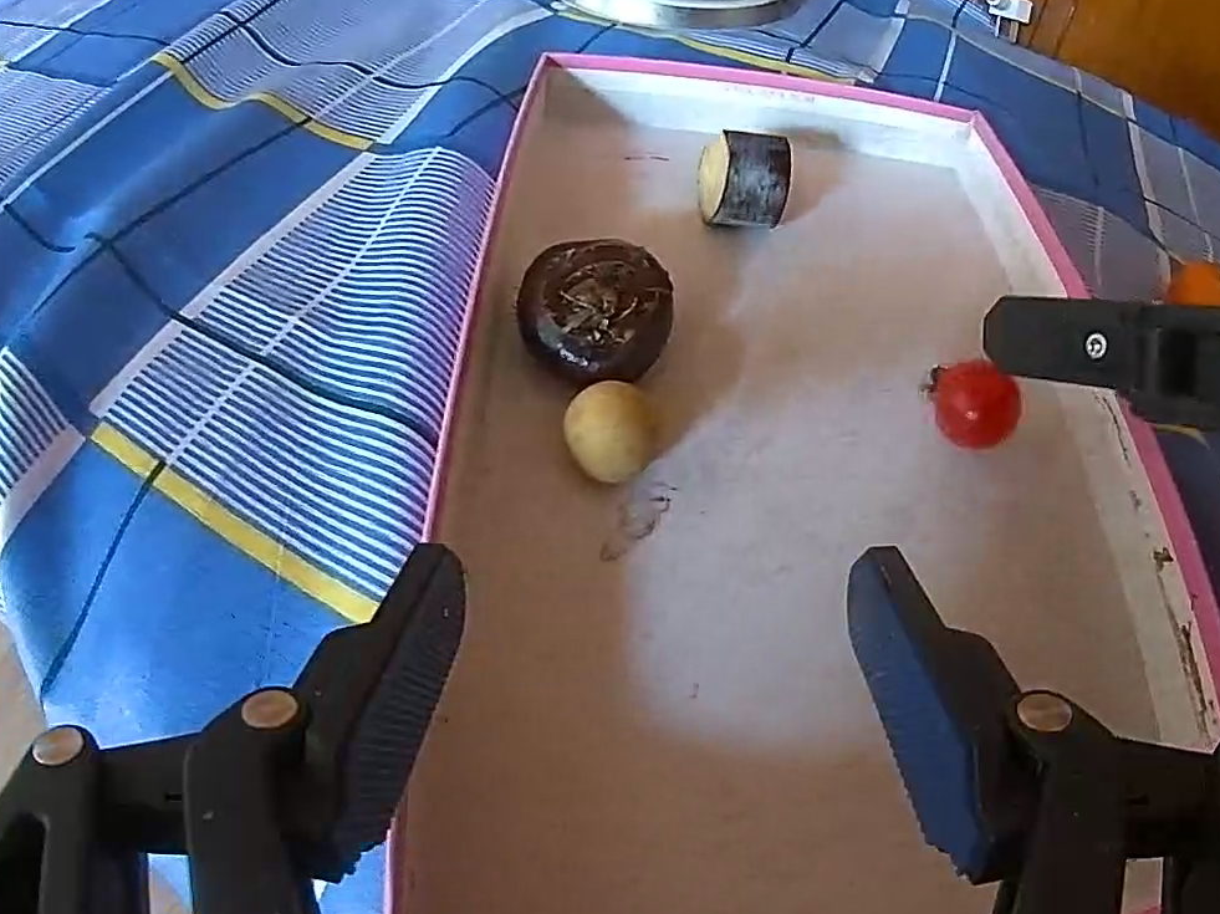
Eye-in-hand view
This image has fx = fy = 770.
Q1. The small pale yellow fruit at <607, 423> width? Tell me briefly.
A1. Somewhere near 2.2 centimetres.

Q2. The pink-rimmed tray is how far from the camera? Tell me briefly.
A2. Depth: 13.7 centimetres.

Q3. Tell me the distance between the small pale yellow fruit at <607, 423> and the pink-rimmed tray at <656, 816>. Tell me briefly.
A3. It comes to 9.0 centimetres.

